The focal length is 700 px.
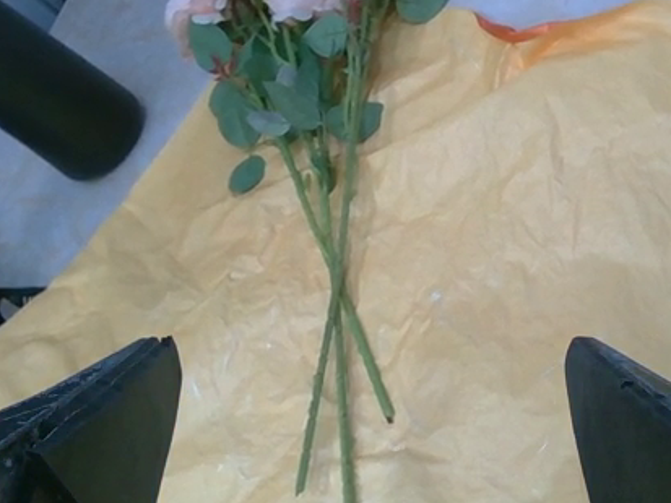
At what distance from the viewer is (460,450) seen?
0.344 meters

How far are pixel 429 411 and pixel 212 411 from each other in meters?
0.149

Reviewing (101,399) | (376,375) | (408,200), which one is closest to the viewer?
(101,399)

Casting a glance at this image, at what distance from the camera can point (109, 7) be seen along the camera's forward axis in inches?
32.13

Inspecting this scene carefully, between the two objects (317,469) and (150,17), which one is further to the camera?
(150,17)

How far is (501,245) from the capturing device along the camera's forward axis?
0.380 metres

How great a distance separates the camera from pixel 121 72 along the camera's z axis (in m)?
0.725

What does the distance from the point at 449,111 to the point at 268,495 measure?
258 mm

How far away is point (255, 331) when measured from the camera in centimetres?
45.0

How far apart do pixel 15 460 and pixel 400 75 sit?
439 mm

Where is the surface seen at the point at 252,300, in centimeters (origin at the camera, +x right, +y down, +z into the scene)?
(-5.3, 3.2, 46.3)

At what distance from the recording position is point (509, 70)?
1.401 feet

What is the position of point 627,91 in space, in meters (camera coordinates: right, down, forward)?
(0.155, -0.085, 0.360)

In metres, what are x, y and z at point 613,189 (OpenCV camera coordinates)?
(0.144, -0.032, 0.354)

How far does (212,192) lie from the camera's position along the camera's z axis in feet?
1.792

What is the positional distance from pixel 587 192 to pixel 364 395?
163 mm

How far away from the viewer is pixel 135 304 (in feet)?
1.703

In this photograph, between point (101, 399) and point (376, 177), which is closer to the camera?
point (101, 399)

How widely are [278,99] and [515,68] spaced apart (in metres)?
0.158

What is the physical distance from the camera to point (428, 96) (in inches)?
18.33

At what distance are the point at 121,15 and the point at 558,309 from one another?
62.9cm

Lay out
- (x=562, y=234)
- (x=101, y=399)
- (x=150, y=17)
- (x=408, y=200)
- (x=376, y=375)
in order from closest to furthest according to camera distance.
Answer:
(x=101, y=399), (x=562, y=234), (x=376, y=375), (x=408, y=200), (x=150, y=17)

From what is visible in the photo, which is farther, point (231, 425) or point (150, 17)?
point (150, 17)
